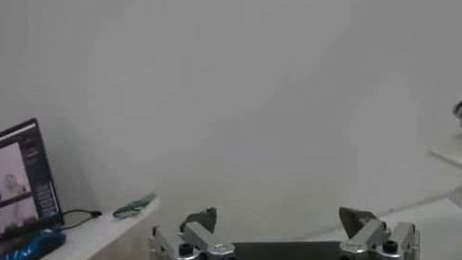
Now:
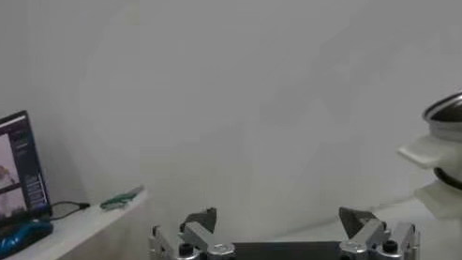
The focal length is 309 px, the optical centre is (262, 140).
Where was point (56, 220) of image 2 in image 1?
[68, 229]
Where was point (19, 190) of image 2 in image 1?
[30, 198]
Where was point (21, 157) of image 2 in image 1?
[31, 165]
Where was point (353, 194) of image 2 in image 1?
[373, 197]
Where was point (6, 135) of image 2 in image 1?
[16, 144]
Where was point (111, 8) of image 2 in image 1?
[119, 12]
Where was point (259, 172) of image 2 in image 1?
[273, 175]
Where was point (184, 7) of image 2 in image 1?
[193, 8]
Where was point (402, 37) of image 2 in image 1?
[420, 31]
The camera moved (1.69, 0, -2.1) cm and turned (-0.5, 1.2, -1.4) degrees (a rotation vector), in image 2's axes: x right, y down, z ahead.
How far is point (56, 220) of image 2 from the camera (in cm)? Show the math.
Match in image 1: (68, 229)
Lens distortion: small
With the camera's turn undone = (68, 229) rotated by (0.5, -1.2, 1.4) degrees = (57, 222)
Shift in y = 222 - 220 = 2 px, too small to triangulate
Depth by eye: about 60.7 cm
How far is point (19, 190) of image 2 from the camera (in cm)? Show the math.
Match in image 1: (30, 198)
Lens distortion: small
With the camera's turn undone = (30, 198) rotated by (0.5, -1.2, 1.4) degrees = (19, 190)
Shift in x = 19 - 19 = 0 px, too small to triangulate
Depth by eye: about 70.0 cm
